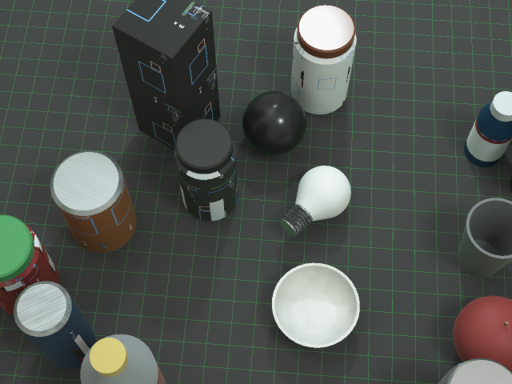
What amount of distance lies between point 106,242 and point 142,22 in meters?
0.24

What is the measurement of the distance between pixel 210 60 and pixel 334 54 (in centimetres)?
13.3

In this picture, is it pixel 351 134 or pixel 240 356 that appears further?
pixel 351 134

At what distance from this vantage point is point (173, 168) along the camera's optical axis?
3.155ft

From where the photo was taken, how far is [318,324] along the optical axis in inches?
34.52

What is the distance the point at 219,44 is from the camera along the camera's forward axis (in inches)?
40.82

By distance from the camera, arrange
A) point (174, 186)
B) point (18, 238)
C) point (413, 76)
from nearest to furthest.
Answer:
1. point (18, 238)
2. point (174, 186)
3. point (413, 76)

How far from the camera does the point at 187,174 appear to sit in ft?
2.73

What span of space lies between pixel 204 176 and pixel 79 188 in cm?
12.6

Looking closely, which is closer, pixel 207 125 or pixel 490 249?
pixel 207 125

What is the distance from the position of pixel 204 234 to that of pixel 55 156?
20.4 centimetres

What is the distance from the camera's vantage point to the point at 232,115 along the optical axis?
0.99 metres

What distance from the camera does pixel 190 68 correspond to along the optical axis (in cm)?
83.2

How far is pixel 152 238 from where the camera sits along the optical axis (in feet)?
3.03

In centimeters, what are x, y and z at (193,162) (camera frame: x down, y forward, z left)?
(-3.0, 81.7, 6.2)

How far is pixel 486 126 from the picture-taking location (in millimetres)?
895

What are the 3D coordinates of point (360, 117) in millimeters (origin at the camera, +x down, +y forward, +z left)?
(-90, 991, -126)

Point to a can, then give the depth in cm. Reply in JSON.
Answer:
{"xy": [54, 324], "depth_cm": 74.4}
